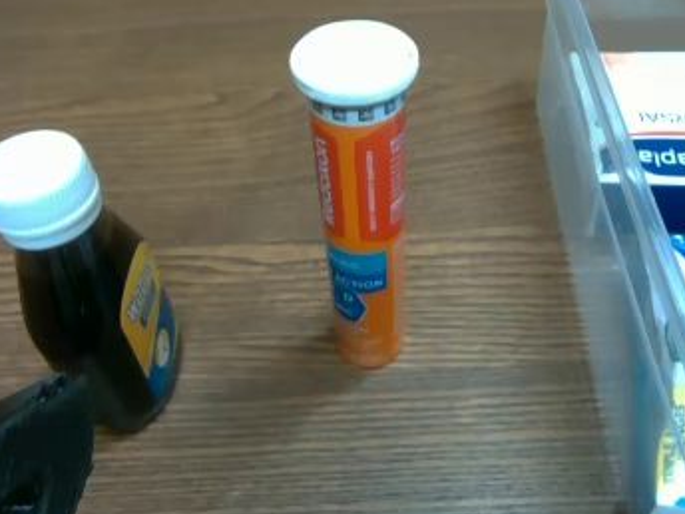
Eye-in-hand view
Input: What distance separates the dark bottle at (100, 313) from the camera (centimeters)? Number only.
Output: 19.6
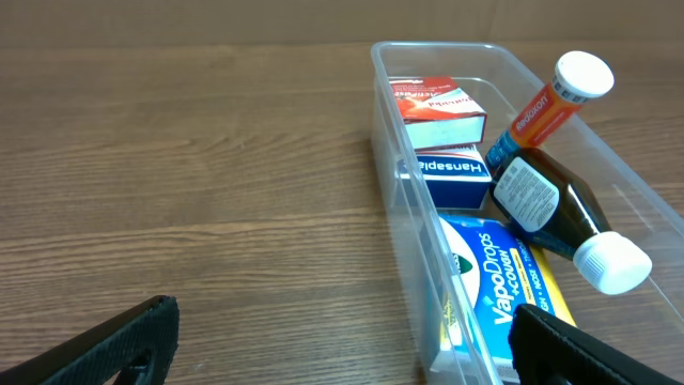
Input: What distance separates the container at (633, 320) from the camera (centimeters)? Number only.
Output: 24.2
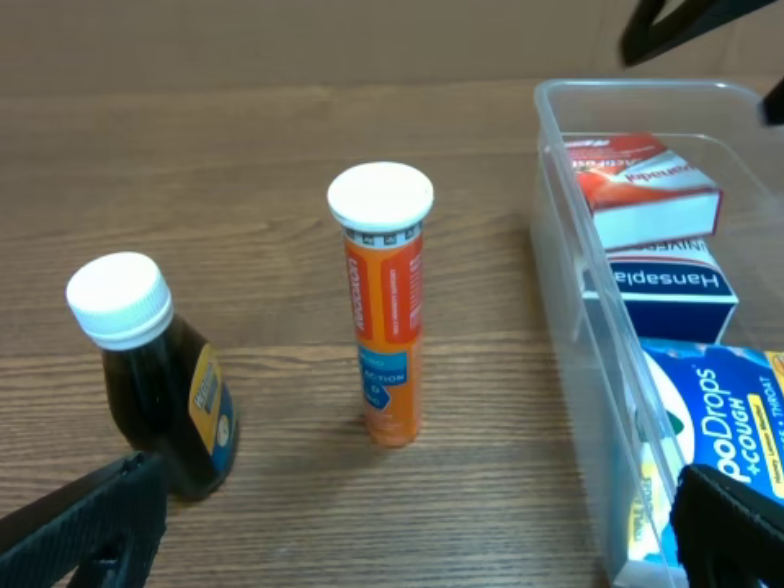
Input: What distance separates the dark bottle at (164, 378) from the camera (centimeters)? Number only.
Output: 19.1
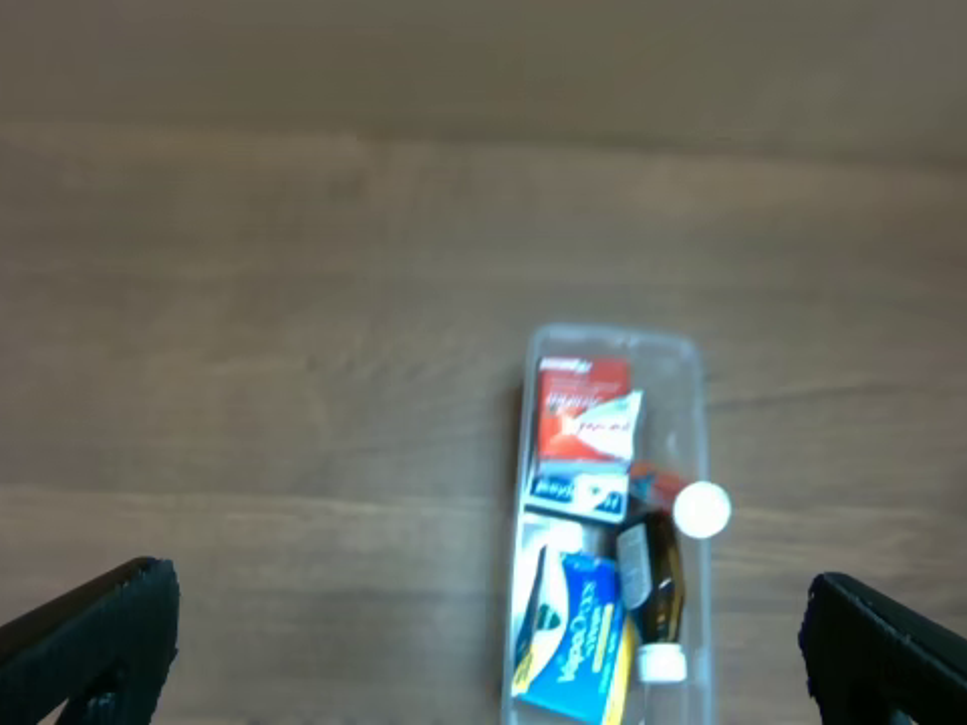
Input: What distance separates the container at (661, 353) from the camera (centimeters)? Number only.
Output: 53.4
